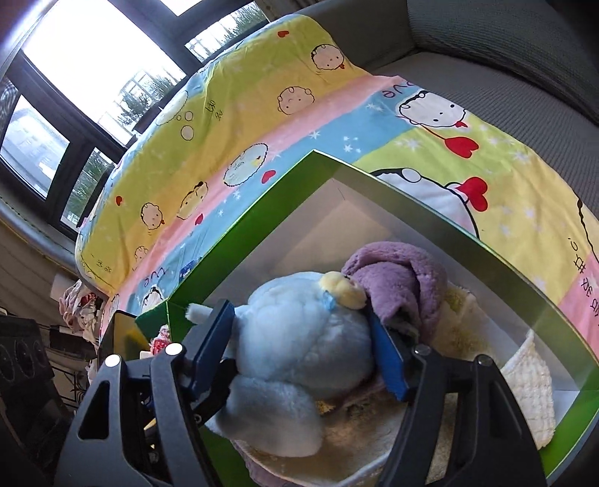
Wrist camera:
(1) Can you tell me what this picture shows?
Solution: A black gripper with blue inner pads is reaching around a fluffy light blue plush toy in an open box, with a colorful cartoon-print cloth and windows behind it.
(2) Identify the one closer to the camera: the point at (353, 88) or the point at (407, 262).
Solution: The point at (407, 262).
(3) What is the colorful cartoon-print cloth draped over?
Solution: A gray couch-like seat
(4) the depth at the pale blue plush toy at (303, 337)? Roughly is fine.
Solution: 9 centimeters.
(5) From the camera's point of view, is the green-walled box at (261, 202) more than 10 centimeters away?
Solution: Yes.
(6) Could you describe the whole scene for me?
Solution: A gripper reaches into an open box with green edges that holds a light blue plush toy and some cloths, including a purple one. Behind the box, a bright cloth with cartoon characters and red hearts is draped over gray seating. Daylight comes in through dark-framed windows at the upper left.
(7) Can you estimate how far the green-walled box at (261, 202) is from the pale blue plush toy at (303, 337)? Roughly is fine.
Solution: 13 centimeters.
